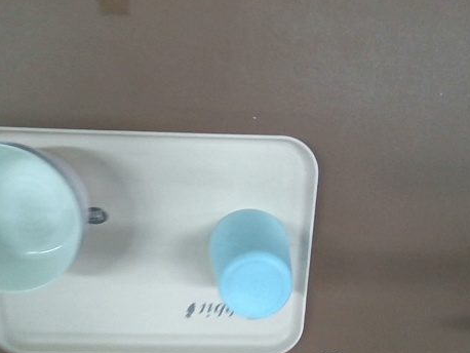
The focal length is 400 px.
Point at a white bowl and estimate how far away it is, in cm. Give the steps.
Position in the image: (3, 212)
Edge pixels: (1, 144), (1, 289)
Size in the image = 289 - 144 = 145 px
Physical size ≈ 11.8 cm
Distance = focal length · physical size / size in the image = 400 · 11.8 / 145 = 32.6 cm
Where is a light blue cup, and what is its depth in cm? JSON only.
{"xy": [249, 243], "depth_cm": 30.1}
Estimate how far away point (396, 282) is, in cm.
39.5
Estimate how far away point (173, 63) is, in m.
0.328
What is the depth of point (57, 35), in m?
0.318
